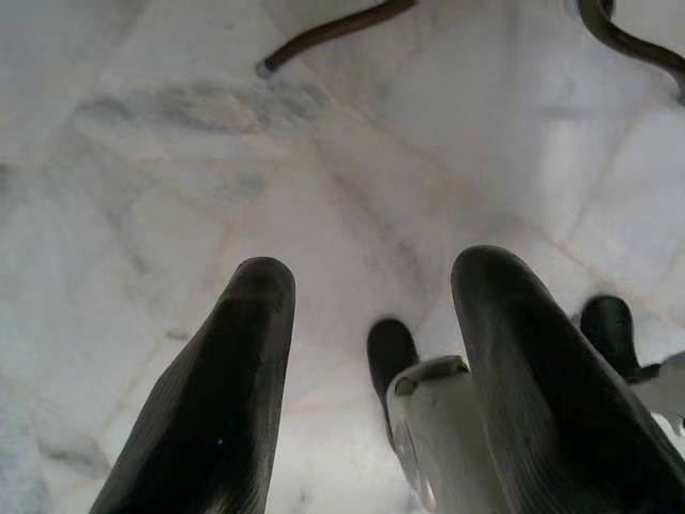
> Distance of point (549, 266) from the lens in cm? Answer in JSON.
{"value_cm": 64.1}
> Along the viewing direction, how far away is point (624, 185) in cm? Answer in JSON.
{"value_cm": 63.9}
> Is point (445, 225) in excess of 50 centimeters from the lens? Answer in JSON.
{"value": true}
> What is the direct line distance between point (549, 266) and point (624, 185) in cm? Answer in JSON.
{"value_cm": 16.2}
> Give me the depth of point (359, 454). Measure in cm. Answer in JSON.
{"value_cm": 63.5}
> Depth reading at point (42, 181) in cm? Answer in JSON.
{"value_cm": 67.4}
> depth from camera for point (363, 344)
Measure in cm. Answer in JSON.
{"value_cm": 64.5}
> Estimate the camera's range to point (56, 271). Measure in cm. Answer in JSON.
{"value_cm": 66.9}
